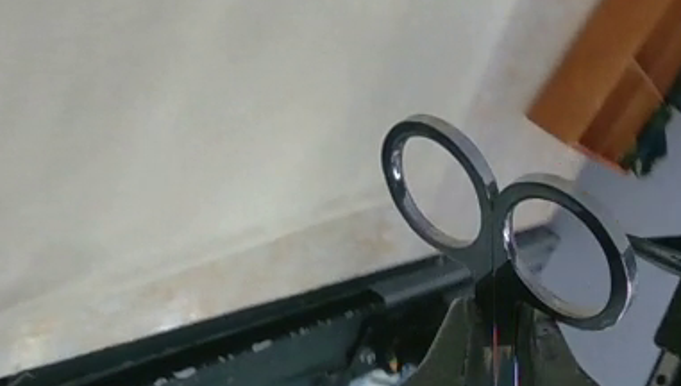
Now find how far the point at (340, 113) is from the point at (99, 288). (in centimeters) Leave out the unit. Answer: 14.7
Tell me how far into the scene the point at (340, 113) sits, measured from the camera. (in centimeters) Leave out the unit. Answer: 42.8
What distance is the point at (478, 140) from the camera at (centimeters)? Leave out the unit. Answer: 59.2
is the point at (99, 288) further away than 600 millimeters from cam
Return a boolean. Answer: False
